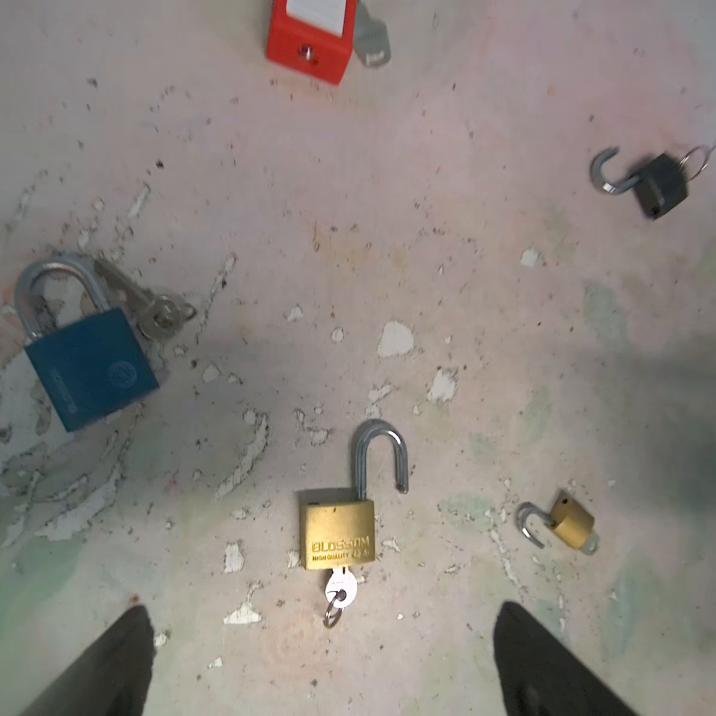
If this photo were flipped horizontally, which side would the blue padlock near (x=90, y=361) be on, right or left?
right
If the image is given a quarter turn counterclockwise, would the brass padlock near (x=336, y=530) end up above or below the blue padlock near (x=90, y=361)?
above
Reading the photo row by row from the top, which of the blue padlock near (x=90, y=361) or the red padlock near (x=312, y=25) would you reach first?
the red padlock
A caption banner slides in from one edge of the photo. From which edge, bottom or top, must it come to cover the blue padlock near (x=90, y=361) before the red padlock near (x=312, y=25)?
bottom
